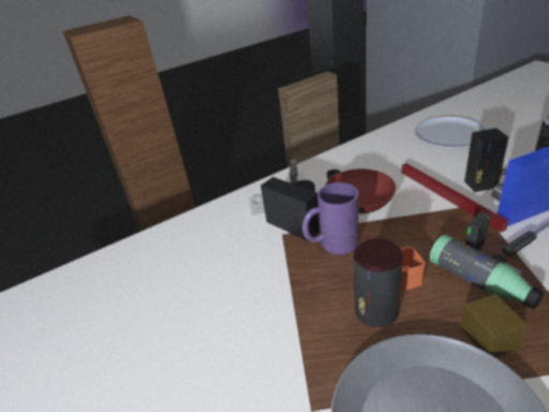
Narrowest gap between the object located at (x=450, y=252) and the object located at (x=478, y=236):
0.5 inches
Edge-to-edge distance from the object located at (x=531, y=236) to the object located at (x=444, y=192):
1.2 inches
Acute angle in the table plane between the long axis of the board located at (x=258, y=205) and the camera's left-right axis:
81°
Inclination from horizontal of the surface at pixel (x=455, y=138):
0°
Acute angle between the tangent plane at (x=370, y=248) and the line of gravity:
90°
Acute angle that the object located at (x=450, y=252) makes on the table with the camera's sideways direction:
51°
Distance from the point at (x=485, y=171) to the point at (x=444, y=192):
3.4 inches
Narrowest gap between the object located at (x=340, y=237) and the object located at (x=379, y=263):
4.2 inches
